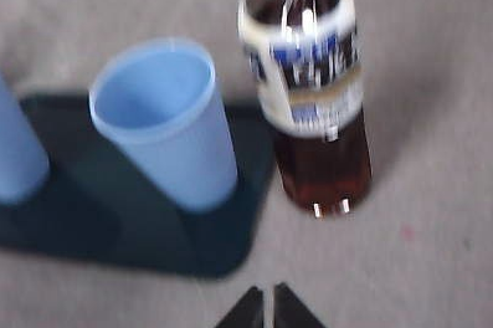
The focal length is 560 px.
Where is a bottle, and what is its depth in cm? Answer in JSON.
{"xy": [298, 34], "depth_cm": 27.1}
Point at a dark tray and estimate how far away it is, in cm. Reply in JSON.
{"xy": [97, 211], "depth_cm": 43.6}
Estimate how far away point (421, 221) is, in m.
0.38
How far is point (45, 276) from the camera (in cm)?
41.5
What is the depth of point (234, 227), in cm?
40.4
